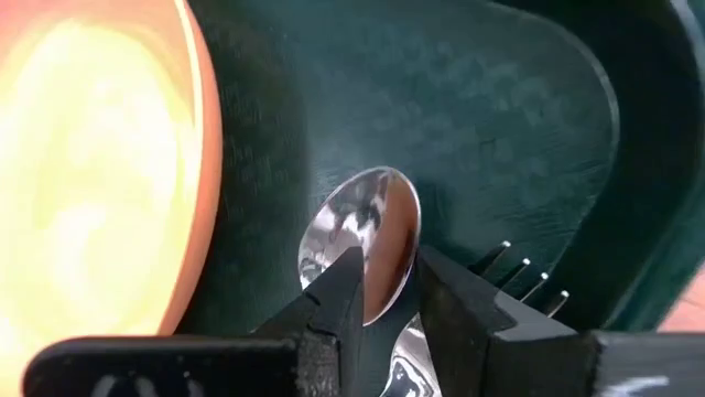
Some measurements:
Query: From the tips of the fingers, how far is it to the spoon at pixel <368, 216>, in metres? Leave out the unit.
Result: 0.017
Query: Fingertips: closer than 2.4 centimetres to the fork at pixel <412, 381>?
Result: No
